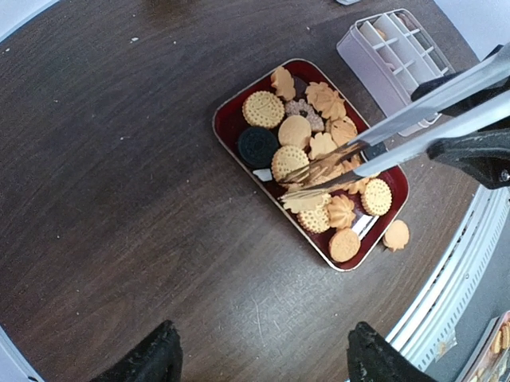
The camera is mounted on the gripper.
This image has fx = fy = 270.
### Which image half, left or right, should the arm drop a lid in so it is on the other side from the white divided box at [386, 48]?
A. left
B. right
A

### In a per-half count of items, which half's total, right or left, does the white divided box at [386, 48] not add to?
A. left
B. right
A

